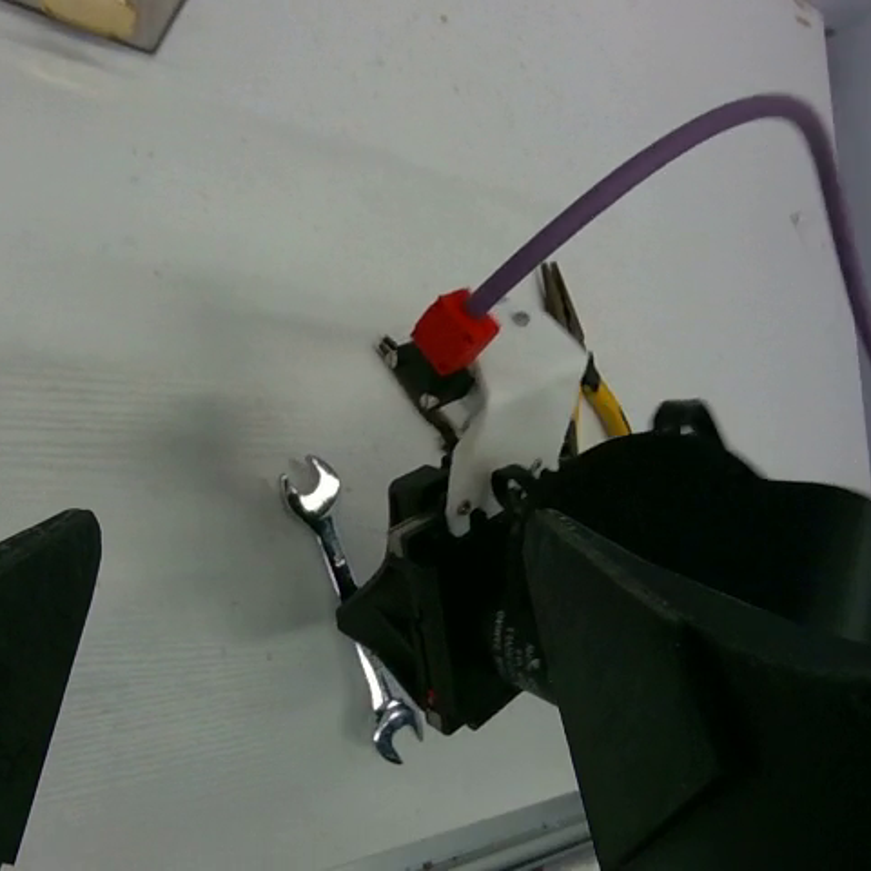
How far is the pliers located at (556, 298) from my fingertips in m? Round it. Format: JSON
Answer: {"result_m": 0.36}
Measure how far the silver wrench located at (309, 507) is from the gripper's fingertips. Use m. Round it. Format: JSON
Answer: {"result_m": 0.21}
